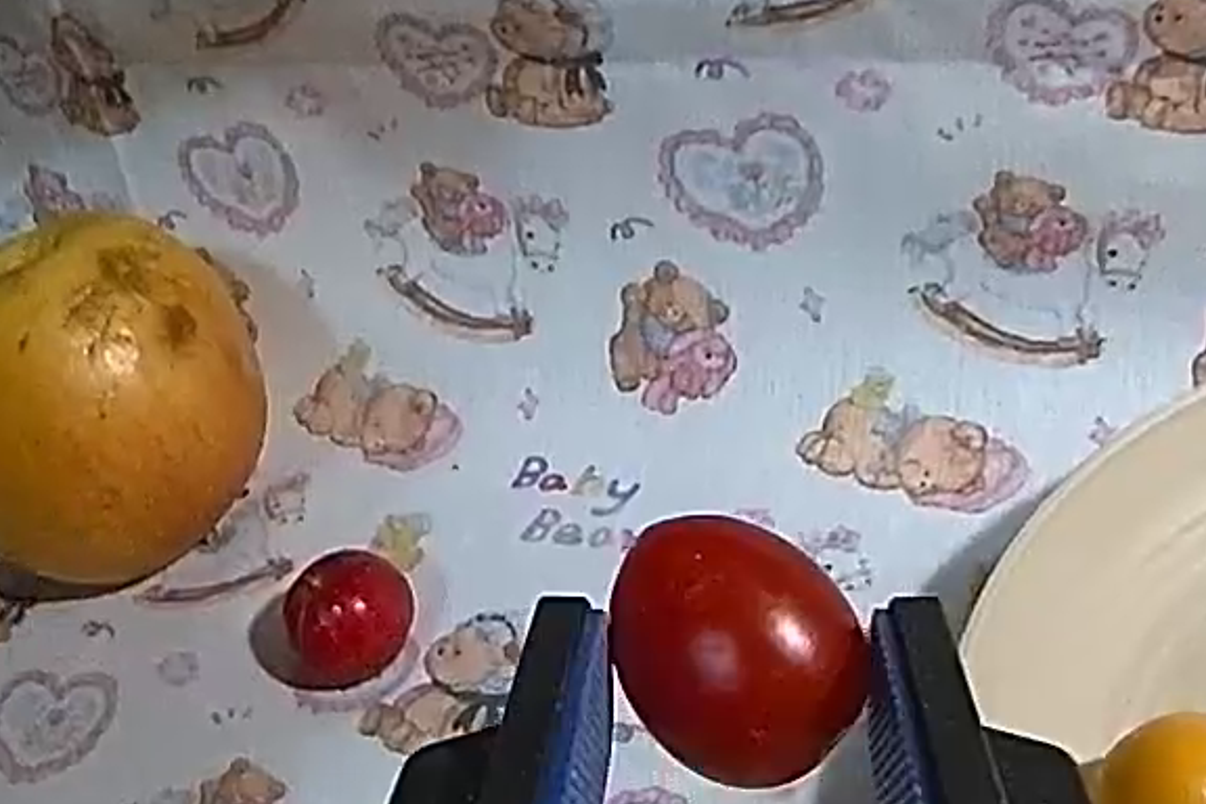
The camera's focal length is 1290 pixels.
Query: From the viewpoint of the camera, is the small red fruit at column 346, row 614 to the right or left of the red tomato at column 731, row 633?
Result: left
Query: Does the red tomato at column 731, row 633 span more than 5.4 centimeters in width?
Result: no
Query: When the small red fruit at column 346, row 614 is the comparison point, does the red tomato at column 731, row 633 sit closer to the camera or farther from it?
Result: closer
